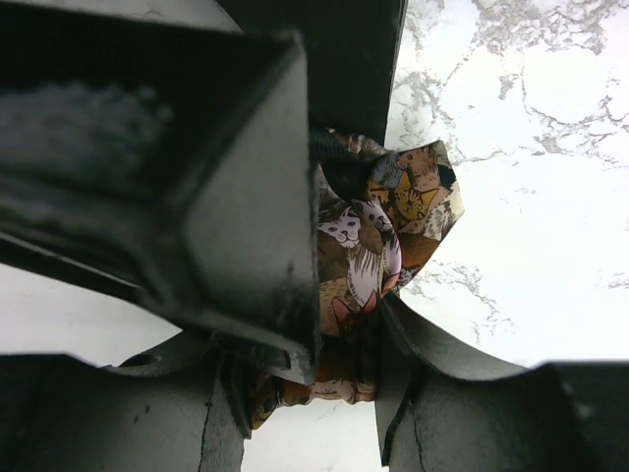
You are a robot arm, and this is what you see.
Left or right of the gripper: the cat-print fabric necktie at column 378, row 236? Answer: Right.
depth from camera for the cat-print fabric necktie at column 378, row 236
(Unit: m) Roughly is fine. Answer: 0.12 m.
